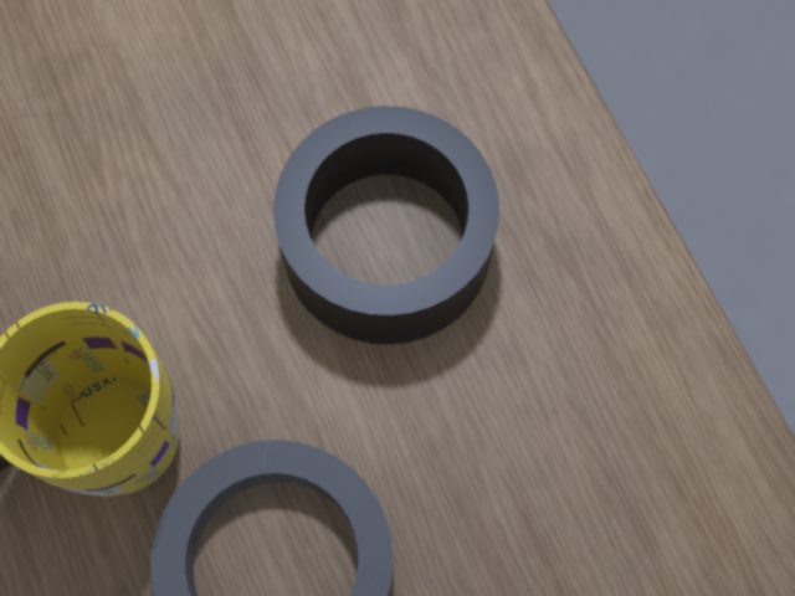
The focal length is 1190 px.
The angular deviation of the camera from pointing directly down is 18°.
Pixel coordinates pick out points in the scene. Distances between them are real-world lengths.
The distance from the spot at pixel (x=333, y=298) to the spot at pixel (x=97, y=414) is 12.7 cm.
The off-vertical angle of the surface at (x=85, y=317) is 1°.
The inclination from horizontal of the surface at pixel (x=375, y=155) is 90°.
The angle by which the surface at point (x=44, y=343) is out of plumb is 2°.
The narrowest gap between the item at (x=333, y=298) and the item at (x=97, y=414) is 7.2 cm.
